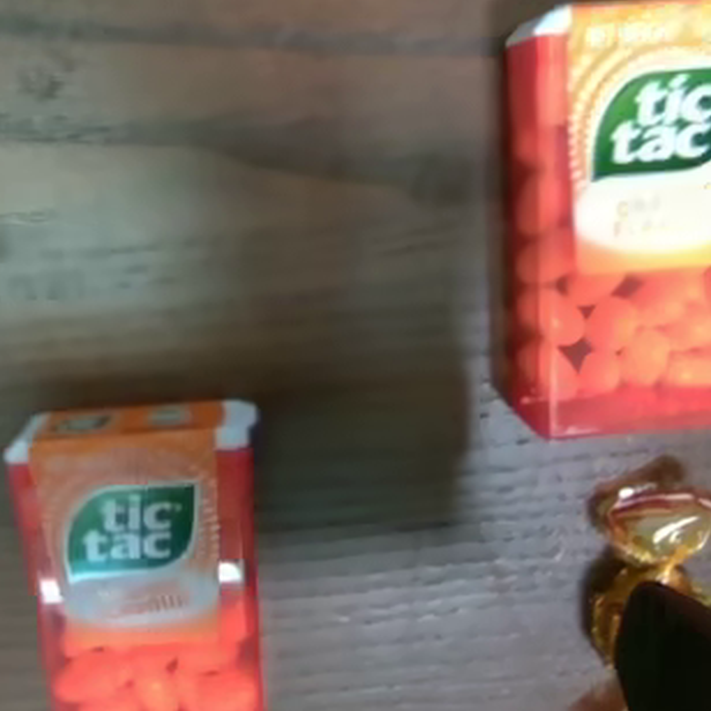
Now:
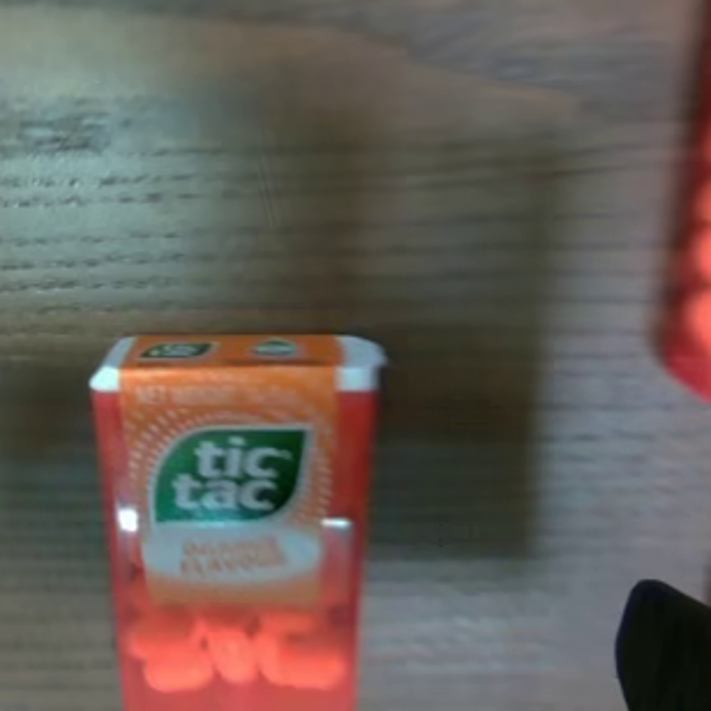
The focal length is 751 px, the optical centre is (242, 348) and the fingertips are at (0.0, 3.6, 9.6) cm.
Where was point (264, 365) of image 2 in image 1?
[153, 432]
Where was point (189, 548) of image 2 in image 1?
[103, 595]
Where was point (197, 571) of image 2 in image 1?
[112, 616]
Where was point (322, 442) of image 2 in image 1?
[208, 494]
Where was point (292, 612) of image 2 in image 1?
[201, 649]
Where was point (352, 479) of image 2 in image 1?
[238, 525]
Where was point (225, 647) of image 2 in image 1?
[146, 685]
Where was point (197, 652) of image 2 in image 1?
[122, 691]
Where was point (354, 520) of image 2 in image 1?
[245, 561]
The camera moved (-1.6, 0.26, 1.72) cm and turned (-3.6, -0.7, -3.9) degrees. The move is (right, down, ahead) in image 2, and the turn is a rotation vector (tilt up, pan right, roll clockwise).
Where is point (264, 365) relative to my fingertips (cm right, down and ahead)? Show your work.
Match in image 1: (153, 432)
Lens distortion: small
With the camera's turn undone = (153, 432) rotated by (3.6, 0.7, 3.9) degrees = (159, 379)
Disparity in x = 159 − 264 = -105 px
Pixels from centre = 159 − 242 = -83 px
Depth = (focal length × move right − pixels from centre × move ahead) / disparity = (751 × (-1.6) − (-83) × 1.72) / (-105) = (-1201.6 − (-142.76)) / (-105) = -1058.84 / (-105) = 10.1 cm
Right of the camera = (x − centre x) × depth / focal length = (264 − 242) × 10.1 / 751 = 0.3 cm
Down from the camera = (y − centre y) × depth / focal length = (365 − 348) × 10.1 / 751 = 0.2 cm
From the fingertips = (right, down, depth) − fingertips = (0.3, 0.2, 10.1) − (0.0, 3.6, 9.6) = (0.3, -3.4, 0.5) cm
Would closing now pinch that exact spot? no
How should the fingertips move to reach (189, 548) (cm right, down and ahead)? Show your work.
Match in image 1: (103, 595)
Lens distortion: small
With the camera's turn undone = (103, 595) rotated by (3.6, 0.7, 3.9) degrees = (100, 534)
Disparity in x = 100 − 189 = -89 px
Pixels from centre = 100 − 242 = -142 px
Depth = (focal length × move right − pixels from centre × move ahead) / disparity = (751 × (-1.6) − (-142) × 1.72) / (-89) = (-1201.6 − (-244.24)) / (-89) = -957.36 / (-89) = 10.8 cm
Right of the camera = (x − centre x) × depth / focal length = (189 − 242) × 10.8 / 751 = -0.8 cm
Down from the camera = (y − centre y) × depth / focal length = (548 − 348) × 10.8 / 751 = 2.9 cm
From the fingertips = (right, down, depth) − fingertips = (-0.8, 2.9, 10.8) − (0.0, 3.6, 9.6) = (-0.8, -0.7, 1.2) cm
Would closing now pinch that exact spot? maybe
